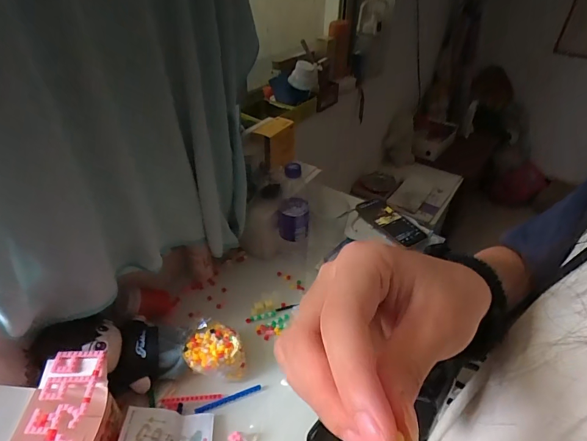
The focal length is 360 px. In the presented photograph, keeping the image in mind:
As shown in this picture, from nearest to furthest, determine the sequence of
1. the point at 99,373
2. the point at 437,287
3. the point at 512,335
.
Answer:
1. the point at 437,287
2. the point at 512,335
3. the point at 99,373

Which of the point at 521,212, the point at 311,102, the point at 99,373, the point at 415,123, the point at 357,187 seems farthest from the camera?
the point at 521,212

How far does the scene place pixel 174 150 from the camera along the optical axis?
1.905 ft

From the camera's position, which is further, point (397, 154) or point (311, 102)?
point (397, 154)

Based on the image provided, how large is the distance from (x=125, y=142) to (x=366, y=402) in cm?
50.3

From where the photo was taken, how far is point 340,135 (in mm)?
1497

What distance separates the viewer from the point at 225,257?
77.1 cm

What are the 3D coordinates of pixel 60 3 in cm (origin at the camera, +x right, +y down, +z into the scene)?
(-24.9, -23.1, 38.9)

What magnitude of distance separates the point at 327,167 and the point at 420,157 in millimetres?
451

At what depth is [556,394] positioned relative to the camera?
187 millimetres

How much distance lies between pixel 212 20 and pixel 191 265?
42.7 cm

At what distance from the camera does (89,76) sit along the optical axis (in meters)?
0.446

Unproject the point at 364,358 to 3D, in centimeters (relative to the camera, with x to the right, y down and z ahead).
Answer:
(2.5, 4.8, 12.6)

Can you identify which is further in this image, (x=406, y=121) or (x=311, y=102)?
(x=406, y=121)

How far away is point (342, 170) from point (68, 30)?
147.1 centimetres

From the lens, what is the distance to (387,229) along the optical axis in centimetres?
79.9

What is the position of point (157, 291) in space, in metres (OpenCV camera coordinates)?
(-0.248, 0.129, 0.663)

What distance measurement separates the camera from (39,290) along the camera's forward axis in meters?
0.483

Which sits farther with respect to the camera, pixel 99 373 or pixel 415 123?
pixel 415 123

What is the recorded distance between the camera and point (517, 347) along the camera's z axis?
22.0cm

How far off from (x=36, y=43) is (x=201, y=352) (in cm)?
45.5

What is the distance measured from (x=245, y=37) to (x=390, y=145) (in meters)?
1.165

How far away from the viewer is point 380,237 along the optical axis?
78.6cm
